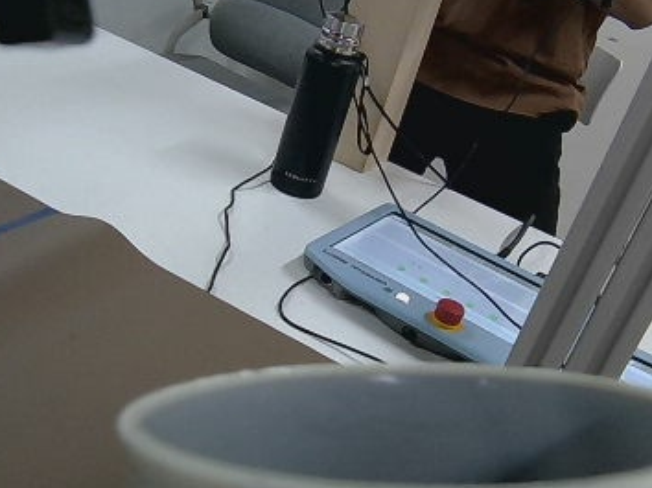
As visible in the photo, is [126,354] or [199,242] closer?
[126,354]

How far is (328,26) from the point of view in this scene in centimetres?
101.9

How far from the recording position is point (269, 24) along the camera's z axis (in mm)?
2462

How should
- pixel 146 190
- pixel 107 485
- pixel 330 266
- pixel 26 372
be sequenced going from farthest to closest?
pixel 146 190 > pixel 330 266 > pixel 26 372 > pixel 107 485

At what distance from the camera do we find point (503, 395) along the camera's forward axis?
0.16 meters

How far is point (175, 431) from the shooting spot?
0.447 ft

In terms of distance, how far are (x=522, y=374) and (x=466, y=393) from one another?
0.01 metres

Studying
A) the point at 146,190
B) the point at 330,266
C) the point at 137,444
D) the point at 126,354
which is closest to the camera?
the point at 137,444

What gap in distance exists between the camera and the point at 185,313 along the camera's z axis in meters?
0.60

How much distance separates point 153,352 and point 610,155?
30.5cm

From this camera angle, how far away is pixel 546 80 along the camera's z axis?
1.48m

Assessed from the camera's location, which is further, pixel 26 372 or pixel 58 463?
pixel 26 372

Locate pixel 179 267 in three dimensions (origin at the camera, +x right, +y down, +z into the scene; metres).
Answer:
(-0.146, 0.024, 0.853)

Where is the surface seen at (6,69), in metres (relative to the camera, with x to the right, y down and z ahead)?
(-0.439, -0.240, 1.183)

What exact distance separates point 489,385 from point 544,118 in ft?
4.59

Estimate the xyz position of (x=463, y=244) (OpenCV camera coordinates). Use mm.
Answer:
(165, 0, 1022)

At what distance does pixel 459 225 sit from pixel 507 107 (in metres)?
0.41

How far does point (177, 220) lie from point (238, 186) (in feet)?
0.46

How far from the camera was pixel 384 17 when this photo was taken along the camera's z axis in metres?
1.14

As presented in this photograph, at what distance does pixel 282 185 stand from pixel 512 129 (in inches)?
21.78

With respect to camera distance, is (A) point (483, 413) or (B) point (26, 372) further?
(B) point (26, 372)

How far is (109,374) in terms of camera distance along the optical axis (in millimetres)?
522

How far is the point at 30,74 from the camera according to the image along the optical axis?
1.19 metres
